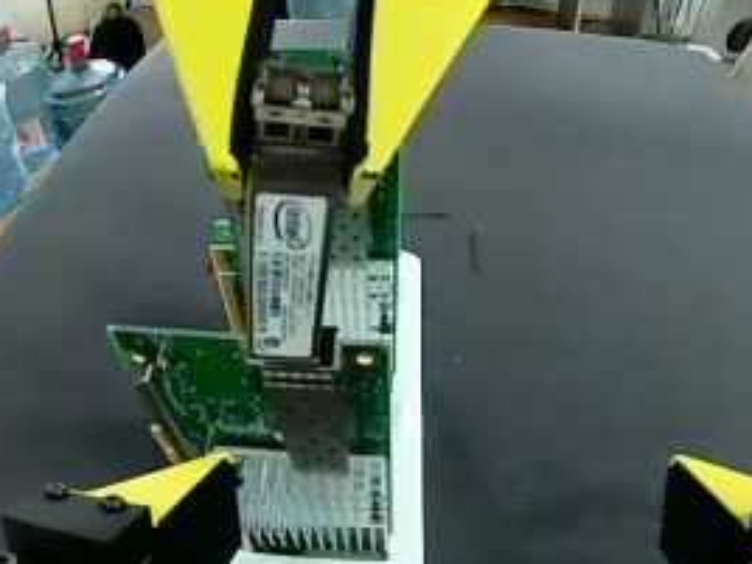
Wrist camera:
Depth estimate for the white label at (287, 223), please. That's 0.099 m.
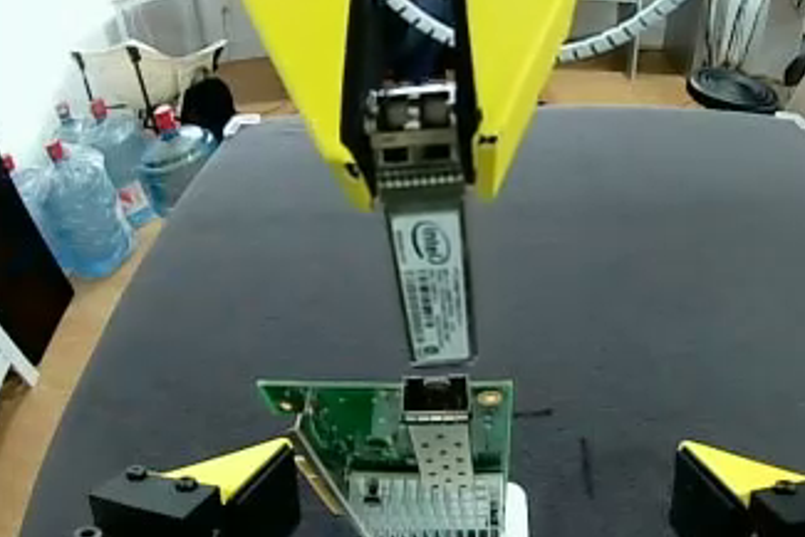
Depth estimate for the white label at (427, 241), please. That's 0.113 m.
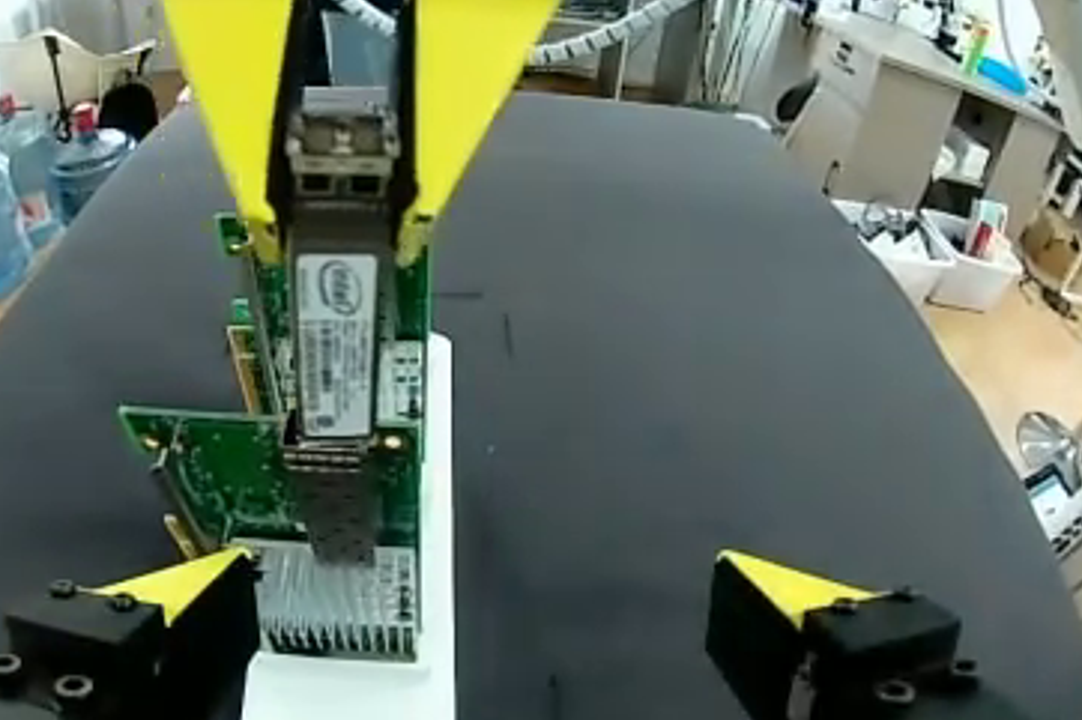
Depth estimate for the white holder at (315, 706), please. That's 0.200 m.
